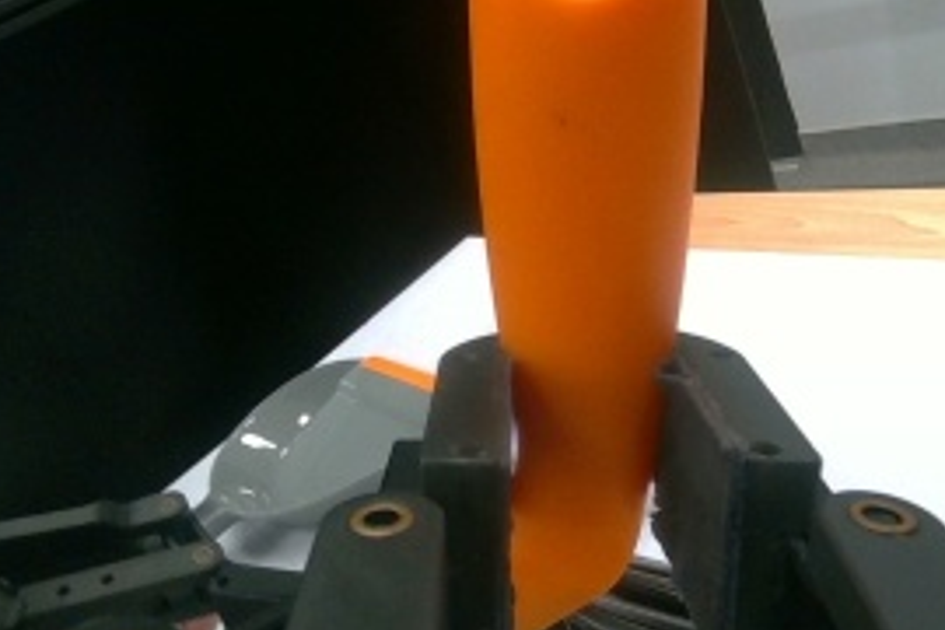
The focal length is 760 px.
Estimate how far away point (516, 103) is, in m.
0.082
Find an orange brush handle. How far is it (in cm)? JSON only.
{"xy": [586, 47], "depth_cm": 7.7}
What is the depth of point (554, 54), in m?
0.078
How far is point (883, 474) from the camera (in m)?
0.285
